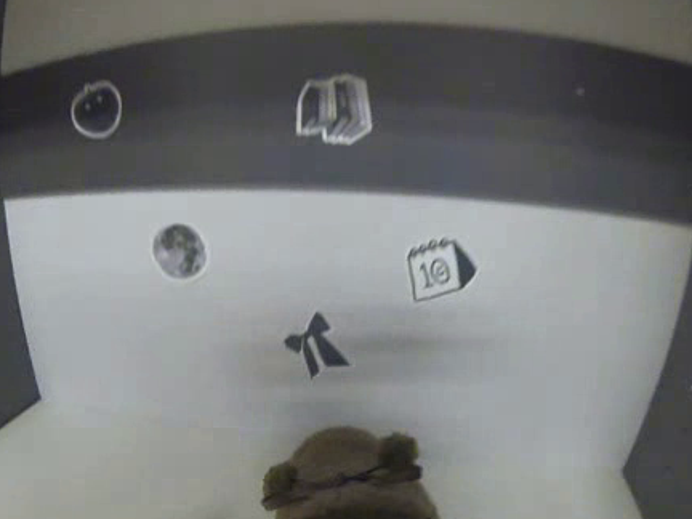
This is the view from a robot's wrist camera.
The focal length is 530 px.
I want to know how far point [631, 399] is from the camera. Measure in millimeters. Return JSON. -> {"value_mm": 314}
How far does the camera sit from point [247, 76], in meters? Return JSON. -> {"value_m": 0.310}
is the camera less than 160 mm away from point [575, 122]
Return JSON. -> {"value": false}
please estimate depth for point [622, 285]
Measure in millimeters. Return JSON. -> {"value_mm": 301}
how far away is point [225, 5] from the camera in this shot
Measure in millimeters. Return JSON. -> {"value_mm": 300}
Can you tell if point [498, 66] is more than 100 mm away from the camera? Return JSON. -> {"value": true}
